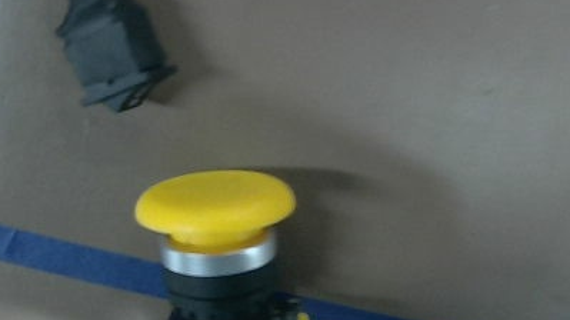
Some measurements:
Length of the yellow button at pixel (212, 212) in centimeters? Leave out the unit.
3.8
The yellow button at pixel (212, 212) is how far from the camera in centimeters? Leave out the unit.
15.5
